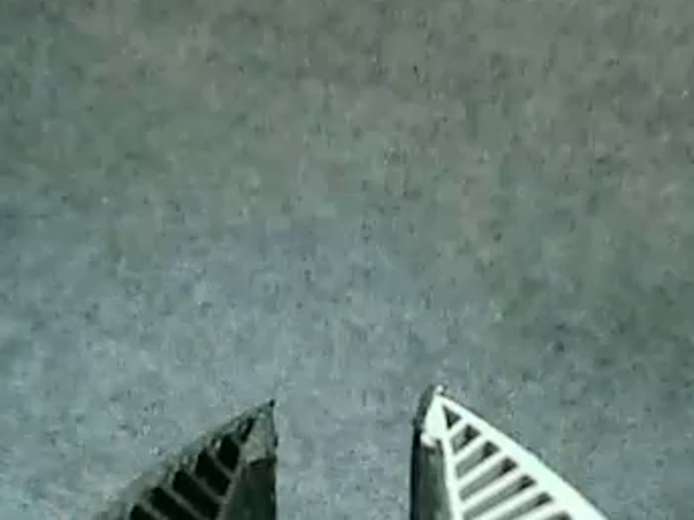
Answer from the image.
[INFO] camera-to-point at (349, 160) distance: 331 millimeters
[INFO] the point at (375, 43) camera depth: 348 millimeters
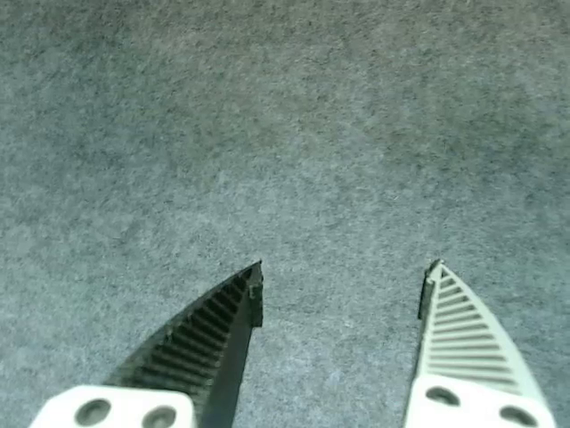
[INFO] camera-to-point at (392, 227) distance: 242 millimeters
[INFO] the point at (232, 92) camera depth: 267 millimeters
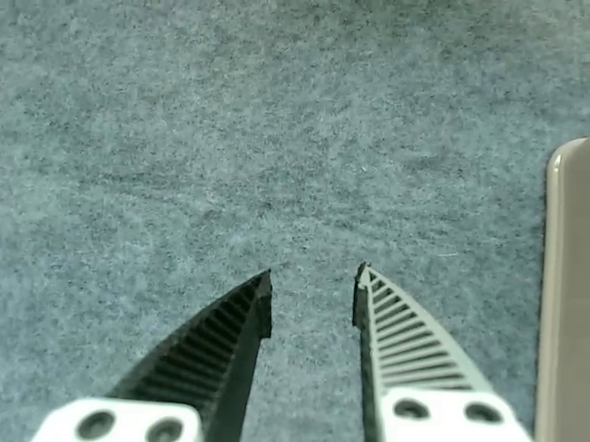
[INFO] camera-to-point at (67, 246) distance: 179 millimeters
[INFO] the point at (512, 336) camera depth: 159 millimeters
